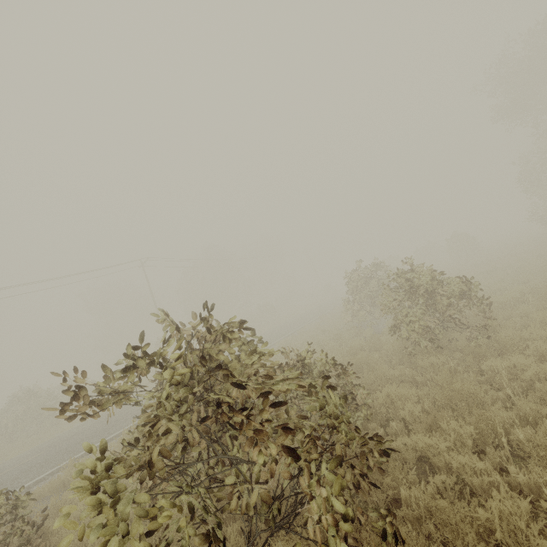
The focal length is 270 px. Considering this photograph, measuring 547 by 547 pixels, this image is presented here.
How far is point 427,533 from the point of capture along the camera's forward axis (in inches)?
137

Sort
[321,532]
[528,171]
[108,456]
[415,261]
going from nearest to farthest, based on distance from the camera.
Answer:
[108,456] → [321,532] → [528,171] → [415,261]

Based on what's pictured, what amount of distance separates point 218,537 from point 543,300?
11.8 metres

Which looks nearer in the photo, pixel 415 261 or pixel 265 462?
pixel 265 462

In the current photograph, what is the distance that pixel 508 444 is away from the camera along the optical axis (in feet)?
14.5

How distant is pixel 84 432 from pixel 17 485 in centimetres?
406

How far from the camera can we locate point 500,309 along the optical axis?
10344mm

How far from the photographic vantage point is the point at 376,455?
3.54m

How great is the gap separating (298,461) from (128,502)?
167cm

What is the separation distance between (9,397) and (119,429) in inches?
932

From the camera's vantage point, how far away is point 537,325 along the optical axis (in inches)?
276

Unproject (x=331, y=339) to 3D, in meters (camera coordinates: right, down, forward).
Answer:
(3.29, 3.78, 15.62)

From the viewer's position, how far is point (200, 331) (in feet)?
13.5

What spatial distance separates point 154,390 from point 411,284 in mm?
8233

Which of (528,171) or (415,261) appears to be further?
(415,261)

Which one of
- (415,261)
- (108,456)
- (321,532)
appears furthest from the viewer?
(415,261)

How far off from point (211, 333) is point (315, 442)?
1863 mm

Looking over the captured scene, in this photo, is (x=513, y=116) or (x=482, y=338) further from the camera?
(x=513, y=116)

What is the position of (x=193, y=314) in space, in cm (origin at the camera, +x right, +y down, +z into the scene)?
(-124, 64, 425)

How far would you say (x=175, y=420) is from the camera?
324cm
